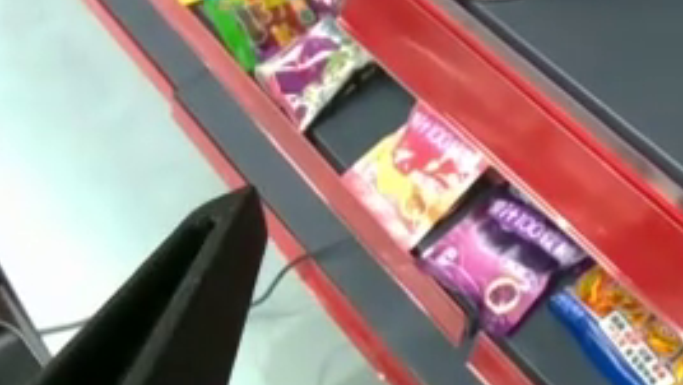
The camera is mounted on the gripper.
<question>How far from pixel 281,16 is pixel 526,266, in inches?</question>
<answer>16.3 inches.</answer>
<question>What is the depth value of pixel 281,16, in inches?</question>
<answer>37.3 inches.</answer>
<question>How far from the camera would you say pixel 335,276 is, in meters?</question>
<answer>1.222 meters.</answer>
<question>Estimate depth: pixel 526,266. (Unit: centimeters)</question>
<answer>69.7 centimeters.</answer>
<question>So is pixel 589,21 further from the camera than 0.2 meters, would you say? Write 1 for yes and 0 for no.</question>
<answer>1</answer>
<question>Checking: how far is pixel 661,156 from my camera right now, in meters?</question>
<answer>0.268 meters.</answer>
